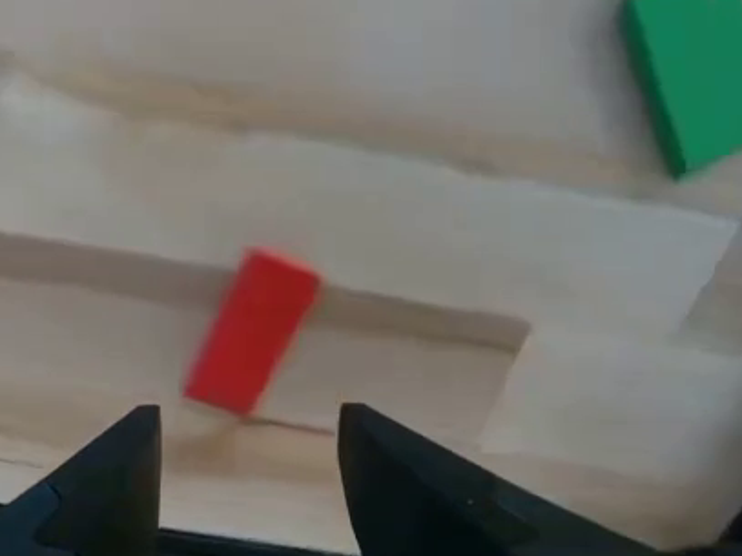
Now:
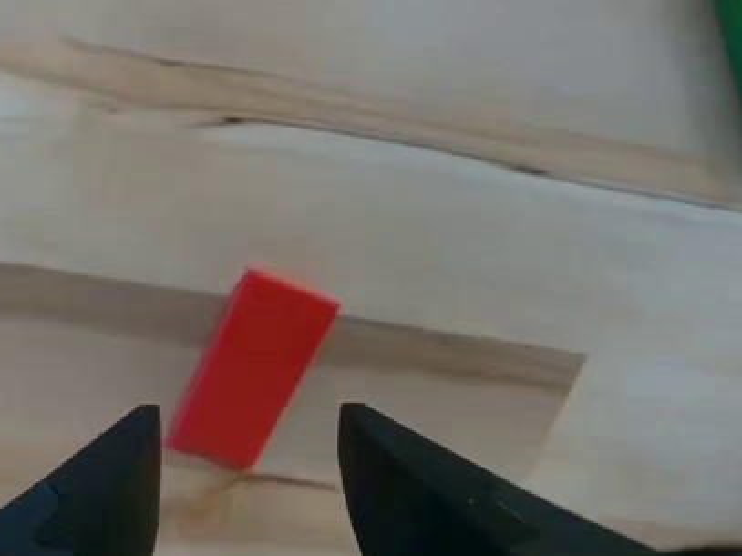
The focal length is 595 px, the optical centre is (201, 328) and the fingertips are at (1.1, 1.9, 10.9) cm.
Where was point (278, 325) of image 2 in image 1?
[273, 295]
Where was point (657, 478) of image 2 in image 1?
[599, 429]
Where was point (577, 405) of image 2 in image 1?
[525, 365]
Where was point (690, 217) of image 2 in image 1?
[612, 208]
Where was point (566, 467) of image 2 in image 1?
[519, 417]
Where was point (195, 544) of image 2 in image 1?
[207, 479]
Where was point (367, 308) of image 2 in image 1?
[349, 281]
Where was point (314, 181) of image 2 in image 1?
[303, 178]
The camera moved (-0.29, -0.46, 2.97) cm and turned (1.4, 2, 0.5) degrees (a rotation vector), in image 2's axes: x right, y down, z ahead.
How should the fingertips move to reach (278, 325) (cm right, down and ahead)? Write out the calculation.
Same point in image 1: (273, 295)
Lens distortion: small
With the camera's turn undone = (273, 295) rotated by (-1.4, -2, -0.5) degrees = (252, 309)
Shift in x = 252 - 278 = -26 px
Pixels from centre = 252 - 201 = 51 px
Depth = (focal length · move right - pixels from centre · move ahead) / shift = (595 · (-0.29) - 51 · 2.97) / (-26) = (-172.55 - 151.47) / (-26) = -324.02 / (-26) = 12.5 cm
Right of the camera = (x - centre x) · depth / focal length = (278 - 201) · 12.5 / 595 = 1.6 cm
Down from the camera = (y - centre y) · depth / focal length = (325 - 328) · 12.5 / 595 = -0.1 cm
Offset = (right, down, depth) - fingertips = (1.6, -0.1, 12.5) - (1.1, 1.9, 10.9) = (0.5, -2.0, 1.6) cm
Between the fingers? no
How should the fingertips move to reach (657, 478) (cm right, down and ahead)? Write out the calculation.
Same point in image 1: (599, 429)
Lens distortion: small
With the camera's turn undone = (599, 429) rotated by (-1.4, -2, -0.5) degrees = (572, 438)
Shift in x = 572 - 657 = -85 px
Pixels from centre = 572 - 201 = 371 px
Depth = (focal length · move right - pixels from centre · move ahead) / shift = (595 · (-0.29) - 371 · 2.97) / (-85) = (-172.55 - 1101.87) / (-85) = -1274.42 / (-85) = 15.0 cm
Right of the camera ≈ 11.7 cm
Down from the camera ≈ 3.8 cm
Offset = (right, down, depth) - fingertips = (11.7, 3.8, 15.0) - (1.1, 1.9, 10.9) = (10.6, 1.9, 4.1) cm
Between the fingers? no
